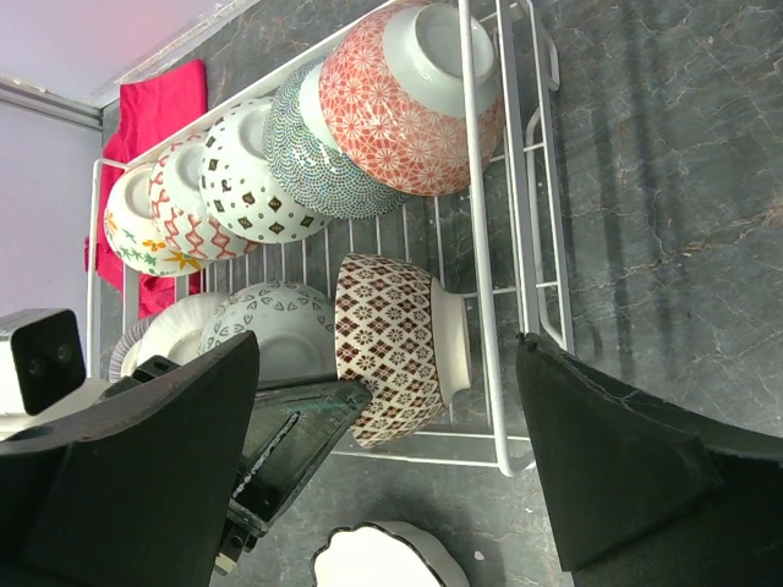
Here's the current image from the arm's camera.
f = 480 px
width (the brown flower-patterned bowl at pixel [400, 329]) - 0.067 m
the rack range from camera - 0.347 m
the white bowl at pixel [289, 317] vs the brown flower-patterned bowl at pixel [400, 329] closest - The brown flower-patterned bowl
